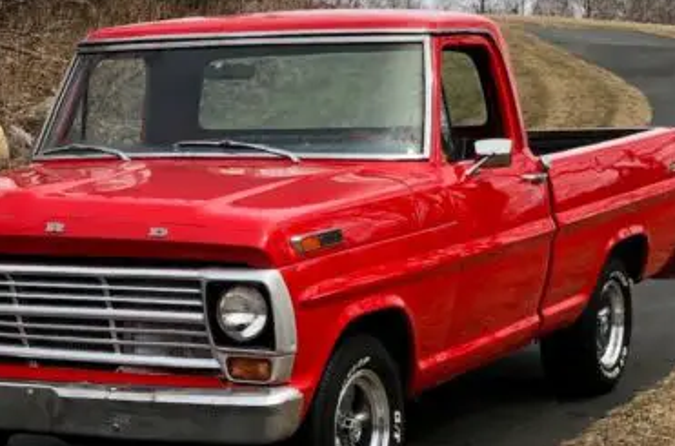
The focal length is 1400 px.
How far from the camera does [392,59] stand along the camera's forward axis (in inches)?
242

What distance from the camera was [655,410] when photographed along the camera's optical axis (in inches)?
276

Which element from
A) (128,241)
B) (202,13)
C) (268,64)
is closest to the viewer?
(128,241)

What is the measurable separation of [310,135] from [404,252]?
82 centimetres

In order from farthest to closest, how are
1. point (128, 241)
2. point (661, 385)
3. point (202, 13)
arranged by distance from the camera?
1. point (202, 13)
2. point (661, 385)
3. point (128, 241)

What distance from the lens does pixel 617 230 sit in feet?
25.0

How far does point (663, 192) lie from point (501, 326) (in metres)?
2.17

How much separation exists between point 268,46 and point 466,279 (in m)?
1.37

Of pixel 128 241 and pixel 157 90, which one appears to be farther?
pixel 157 90

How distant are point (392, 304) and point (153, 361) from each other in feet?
3.33

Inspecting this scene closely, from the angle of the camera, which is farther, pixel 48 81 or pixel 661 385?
pixel 48 81

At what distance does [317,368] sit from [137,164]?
4.80 feet

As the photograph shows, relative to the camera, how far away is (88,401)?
4801 mm

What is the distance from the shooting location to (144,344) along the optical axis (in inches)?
192

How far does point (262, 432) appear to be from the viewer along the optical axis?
4715mm

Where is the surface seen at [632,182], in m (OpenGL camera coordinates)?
(1.62, 0.22, -7.79)

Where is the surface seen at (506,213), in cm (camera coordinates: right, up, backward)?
(76, 4, -637)

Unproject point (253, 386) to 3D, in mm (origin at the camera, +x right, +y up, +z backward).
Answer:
(-287, -562, -4784)

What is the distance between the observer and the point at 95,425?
482cm

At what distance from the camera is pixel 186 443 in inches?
190

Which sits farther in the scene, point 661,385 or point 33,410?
point 661,385

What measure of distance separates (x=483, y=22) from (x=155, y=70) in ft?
5.51

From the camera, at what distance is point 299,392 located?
482 centimetres
